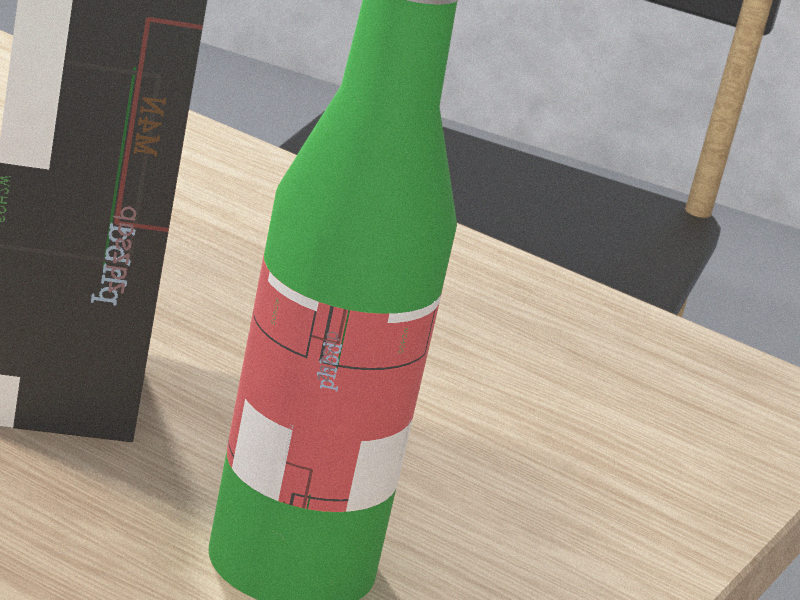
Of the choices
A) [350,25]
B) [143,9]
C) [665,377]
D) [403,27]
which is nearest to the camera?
[403,27]

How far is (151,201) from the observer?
2.505 ft

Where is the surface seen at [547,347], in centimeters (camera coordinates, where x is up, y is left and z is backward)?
(-2.1, -6.5, -95.2)

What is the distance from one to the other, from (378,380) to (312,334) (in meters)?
0.027

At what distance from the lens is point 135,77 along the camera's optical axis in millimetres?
742

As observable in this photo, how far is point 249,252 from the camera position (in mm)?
978

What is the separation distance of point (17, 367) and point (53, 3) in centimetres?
14.1

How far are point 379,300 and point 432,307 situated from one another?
0.082 feet

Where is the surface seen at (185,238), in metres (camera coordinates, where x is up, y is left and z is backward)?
(0.028, 0.098, -0.978)

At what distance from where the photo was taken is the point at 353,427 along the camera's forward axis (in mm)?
702

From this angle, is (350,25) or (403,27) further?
(350,25)

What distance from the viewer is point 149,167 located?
758 millimetres

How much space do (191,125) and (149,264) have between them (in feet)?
1.101

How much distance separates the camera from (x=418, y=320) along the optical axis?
27.34 inches

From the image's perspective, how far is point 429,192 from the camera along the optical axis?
678 mm

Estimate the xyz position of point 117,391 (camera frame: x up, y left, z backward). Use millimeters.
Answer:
(-34, 105, -797)

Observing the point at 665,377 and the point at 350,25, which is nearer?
the point at 665,377

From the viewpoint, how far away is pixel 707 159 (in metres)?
2.198

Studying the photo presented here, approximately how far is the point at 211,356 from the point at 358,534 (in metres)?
0.178

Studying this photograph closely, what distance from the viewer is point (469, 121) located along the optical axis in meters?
3.642

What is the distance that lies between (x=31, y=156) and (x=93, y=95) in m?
0.032

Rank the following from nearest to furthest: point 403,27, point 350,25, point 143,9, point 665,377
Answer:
1. point 403,27
2. point 143,9
3. point 665,377
4. point 350,25
